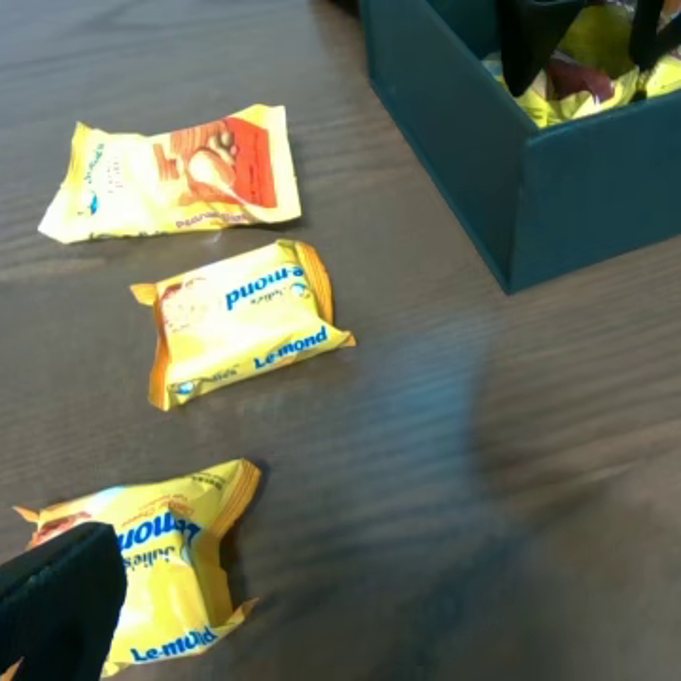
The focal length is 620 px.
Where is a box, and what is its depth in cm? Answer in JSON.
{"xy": [574, 192], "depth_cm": 22.5}
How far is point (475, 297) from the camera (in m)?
0.263
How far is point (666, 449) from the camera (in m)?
0.216
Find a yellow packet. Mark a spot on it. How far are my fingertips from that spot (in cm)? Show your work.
Where the fingertips would meet: pixel (393, 559), depth ≈ 9.5 cm
Yellow packet: pixel (199, 178), depth ≈ 28.0 cm
Ahead = object depth - fingertip depth = 28.0 - 9.5 = 18.5 cm
Right of the fingertips ≈ -9.1 cm
Down from the fingertips ≈ -10.8 cm
Straight-line distance = √(ahead² + right² + down²) = √(18.5² + (-9.1)² + (-10.8)²) = 23.3 cm
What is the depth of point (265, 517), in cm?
21.2
